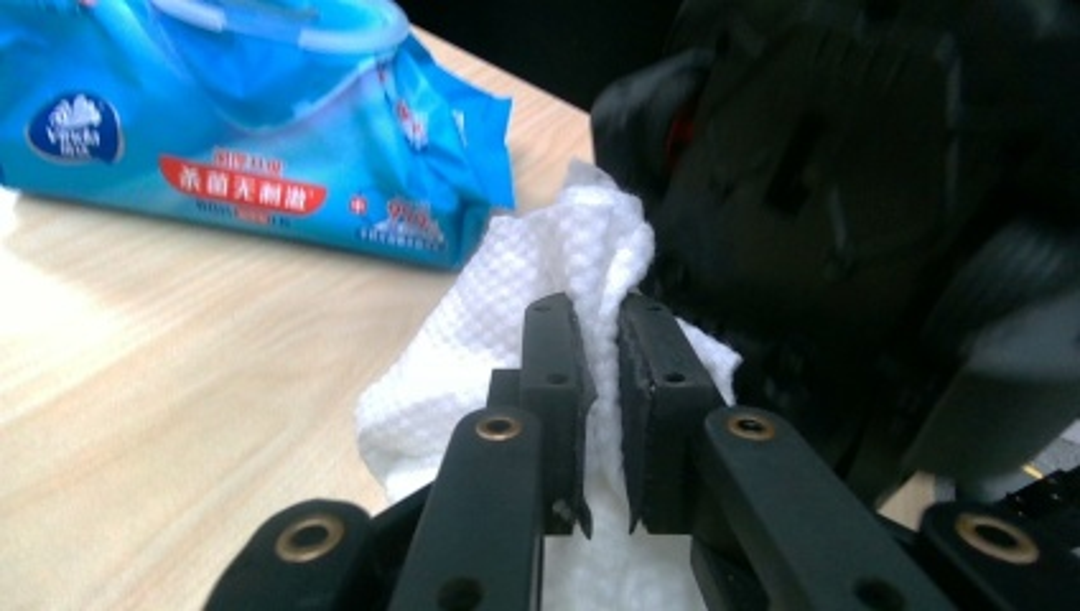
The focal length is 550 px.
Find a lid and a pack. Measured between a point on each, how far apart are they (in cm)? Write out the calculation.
Lid: at (332, 26), depth ~ 23.4 cm
Pack: at (268, 118), depth ~ 21.6 cm
Gap in the image plane ~ 4.9 cm
Depth gap = 23.4 - 21.6 = 1.8 cm
Straight-line distance = sqrt(gap in the image plane**2 + depth gap**2) = sqrt(4.9**2 + 1.8**2) = 5.2 cm
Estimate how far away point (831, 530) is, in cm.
5.3
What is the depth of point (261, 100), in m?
0.213
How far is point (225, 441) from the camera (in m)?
0.178
